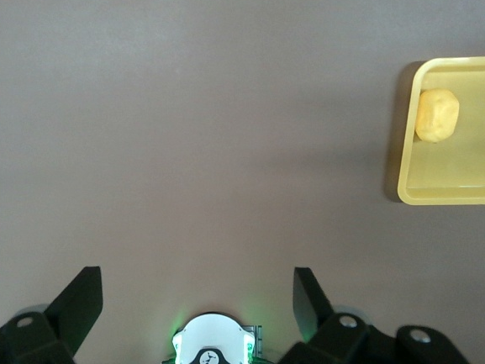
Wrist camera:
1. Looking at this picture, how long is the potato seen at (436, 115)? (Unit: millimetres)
88 millimetres
